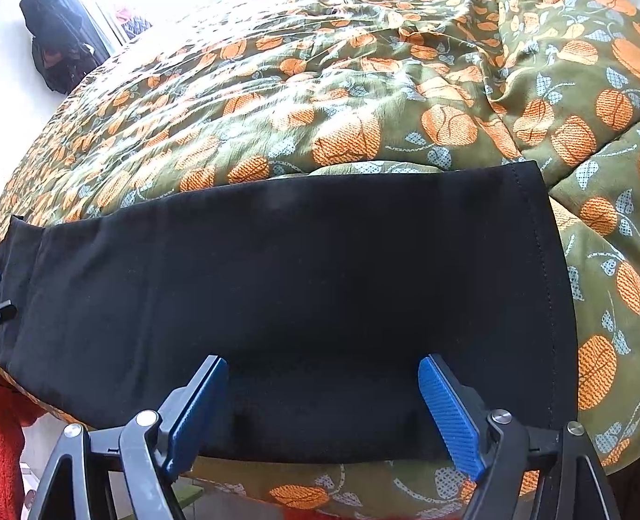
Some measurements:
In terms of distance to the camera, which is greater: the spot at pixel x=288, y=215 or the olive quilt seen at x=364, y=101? olive quilt seen at x=364, y=101
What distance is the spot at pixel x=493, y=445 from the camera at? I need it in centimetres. 5.4
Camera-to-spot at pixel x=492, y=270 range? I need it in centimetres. 10.4
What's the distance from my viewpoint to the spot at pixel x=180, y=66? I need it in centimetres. 37.6
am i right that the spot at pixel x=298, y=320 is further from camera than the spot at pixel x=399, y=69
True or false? false
